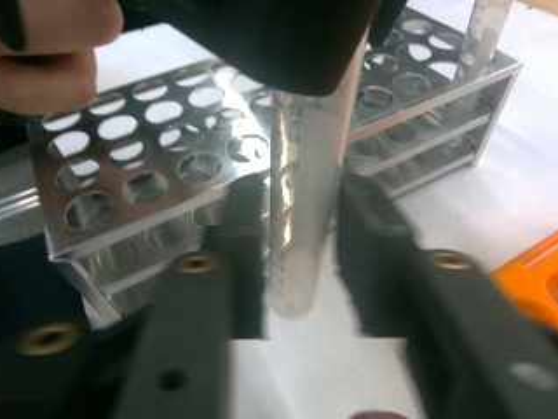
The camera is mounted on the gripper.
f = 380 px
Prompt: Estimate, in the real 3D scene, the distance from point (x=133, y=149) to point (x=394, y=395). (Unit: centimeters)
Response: Close to 16.0 centimeters.

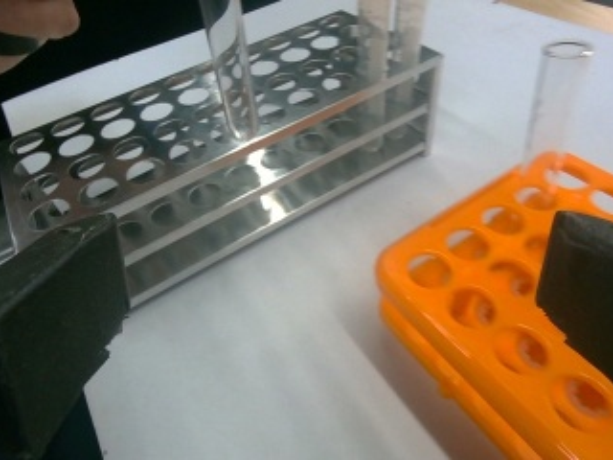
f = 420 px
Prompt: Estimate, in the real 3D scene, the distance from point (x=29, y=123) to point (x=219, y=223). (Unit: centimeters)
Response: Close to 26.5 centimeters.

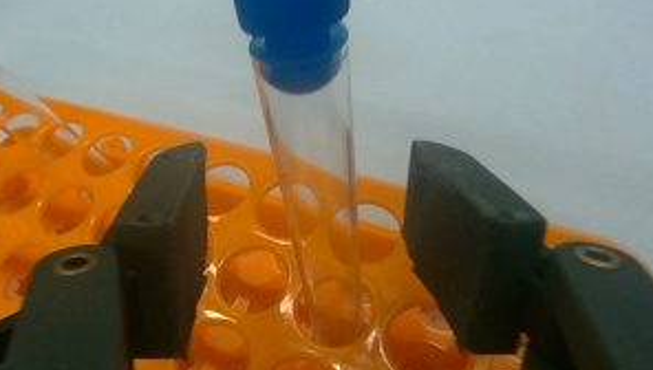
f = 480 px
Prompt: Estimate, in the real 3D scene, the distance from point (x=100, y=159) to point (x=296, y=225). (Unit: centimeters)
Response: Close to 9.3 centimeters.

